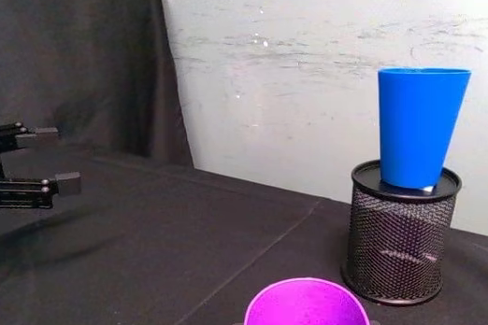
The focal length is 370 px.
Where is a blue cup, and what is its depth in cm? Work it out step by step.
Pixel: (420, 99)
Opposite edges: (380, 128), (453, 128)
Size in pixels = 453 - 380 = 73 px
Real size ≈ 4.9 cm
Depth = focal length * real size / size in pixels = 370 * 4.9 / 73 = 24.8 cm
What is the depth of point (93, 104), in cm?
77.7
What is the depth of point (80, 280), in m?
0.338
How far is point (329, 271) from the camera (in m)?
0.346
